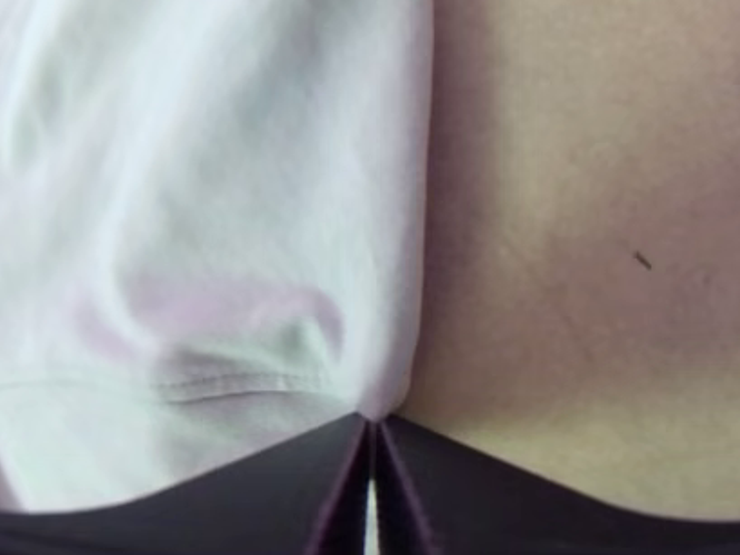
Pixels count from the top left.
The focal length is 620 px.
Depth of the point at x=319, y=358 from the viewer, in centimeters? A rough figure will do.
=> I'd say 11 centimeters.
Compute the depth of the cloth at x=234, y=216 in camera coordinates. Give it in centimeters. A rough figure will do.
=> Around 11 centimeters.
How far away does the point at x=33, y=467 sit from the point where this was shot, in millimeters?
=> It's about 152 millimeters away.
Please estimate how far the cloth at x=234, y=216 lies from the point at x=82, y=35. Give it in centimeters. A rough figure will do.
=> Roughly 6 centimeters in a straight line.
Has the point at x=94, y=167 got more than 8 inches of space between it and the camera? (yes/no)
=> No
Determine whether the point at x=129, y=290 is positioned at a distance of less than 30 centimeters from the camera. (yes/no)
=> Yes
